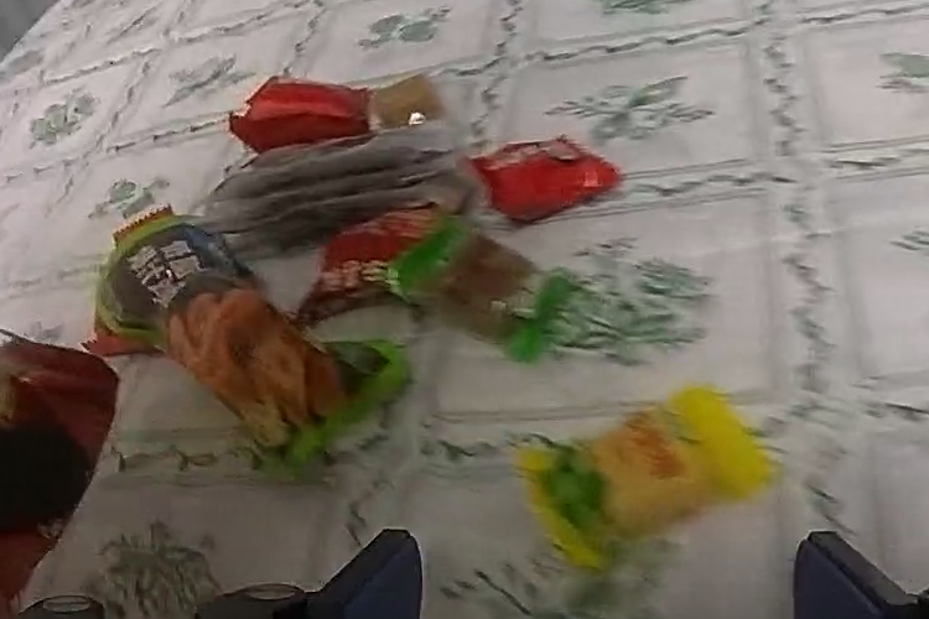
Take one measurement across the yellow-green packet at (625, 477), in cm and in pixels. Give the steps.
True size ~ 4.6 cm
Edge pixels: (539, 522), (742, 416)
Size in pixels = sqrt((742 - 539)**2 + (522 - 416)**2) = 229 px
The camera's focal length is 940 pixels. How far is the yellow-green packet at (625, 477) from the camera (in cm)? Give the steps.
Distance from the camera = focal length * true size / size in pixels = 940 * 4.6 / 229 = 18.9 cm
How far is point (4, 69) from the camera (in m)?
0.503
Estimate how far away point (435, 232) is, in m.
0.231
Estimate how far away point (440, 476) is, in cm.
20.5
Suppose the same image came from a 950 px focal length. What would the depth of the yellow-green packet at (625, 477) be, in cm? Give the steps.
Distance from the camera = focal length * true size / size in pixels = 950 * 4.6 / 229 = 19.1 cm
